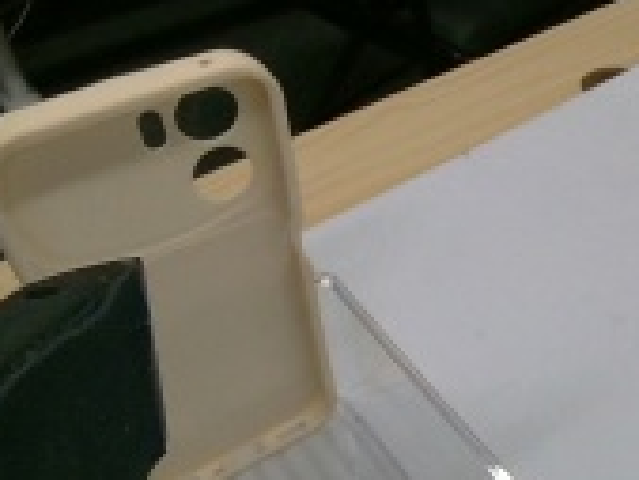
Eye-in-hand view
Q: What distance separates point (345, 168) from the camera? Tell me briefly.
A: It's about 50.1 cm away.
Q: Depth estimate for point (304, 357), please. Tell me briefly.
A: That's 32.1 cm.
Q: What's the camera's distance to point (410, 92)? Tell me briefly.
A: The camera is 55.3 cm from point (410, 92).
